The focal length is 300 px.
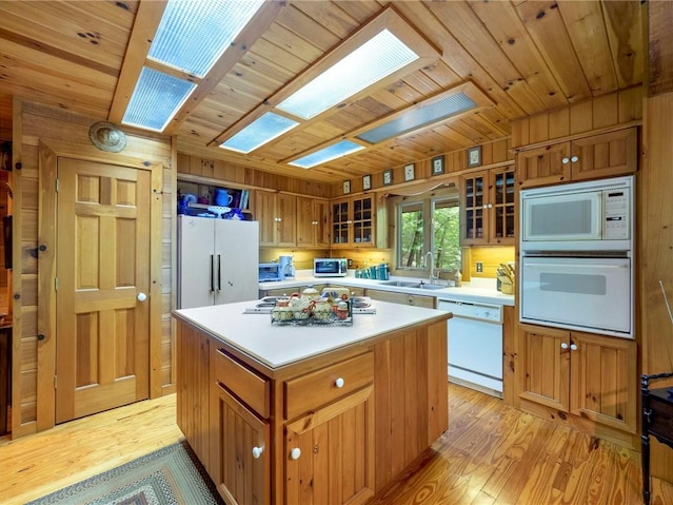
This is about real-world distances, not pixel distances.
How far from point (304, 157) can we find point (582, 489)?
137 inches

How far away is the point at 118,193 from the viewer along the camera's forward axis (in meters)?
2.57

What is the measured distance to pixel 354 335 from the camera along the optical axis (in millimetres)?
1411

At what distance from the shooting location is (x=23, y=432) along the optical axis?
2164 millimetres

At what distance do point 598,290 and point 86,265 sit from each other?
153 inches

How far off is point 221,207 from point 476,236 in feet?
9.24

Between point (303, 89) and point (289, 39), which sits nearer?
point (289, 39)

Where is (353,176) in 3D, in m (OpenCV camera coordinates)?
(0.25, -1.11, 4.38)

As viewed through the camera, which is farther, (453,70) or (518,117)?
(518,117)

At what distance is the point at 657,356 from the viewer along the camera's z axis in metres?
1.78

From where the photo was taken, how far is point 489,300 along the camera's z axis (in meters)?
2.66

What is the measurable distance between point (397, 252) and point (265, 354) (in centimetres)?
333

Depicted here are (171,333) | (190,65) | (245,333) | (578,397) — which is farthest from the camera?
(171,333)

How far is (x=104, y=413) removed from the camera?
2469 millimetres

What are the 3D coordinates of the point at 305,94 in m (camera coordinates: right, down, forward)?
(-0.21, -1.10, 2.07)

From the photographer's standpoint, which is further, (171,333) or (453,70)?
(171,333)

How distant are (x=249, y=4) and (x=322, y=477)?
2095mm

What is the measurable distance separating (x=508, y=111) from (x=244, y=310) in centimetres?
249

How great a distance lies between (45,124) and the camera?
2243mm

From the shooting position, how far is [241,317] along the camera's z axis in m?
1.80

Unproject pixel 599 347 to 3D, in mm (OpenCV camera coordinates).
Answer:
(1850, 666, 2097)

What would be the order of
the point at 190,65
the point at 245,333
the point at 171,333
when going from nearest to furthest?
the point at 245,333 < the point at 190,65 < the point at 171,333

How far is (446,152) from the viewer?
333cm
